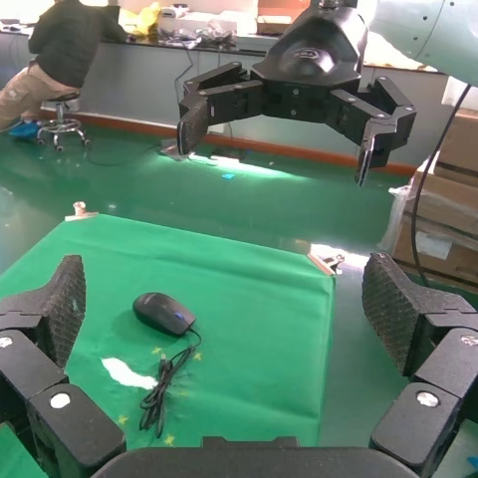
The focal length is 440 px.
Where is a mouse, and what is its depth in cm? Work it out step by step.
Position in the image: (163, 314)
Edge pixels: (135, 299), (190, 326)
Span in the image = √((190 − 135)² + (326 − 299)²) = 61 px
Real span ≈ 10.1 cm
Depth = focal length × real span / span in the image = 440 × 10.1 / 61 = 72.9 cm
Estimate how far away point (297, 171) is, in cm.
311.6
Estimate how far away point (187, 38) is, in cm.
300.4
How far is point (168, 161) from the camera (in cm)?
319.3
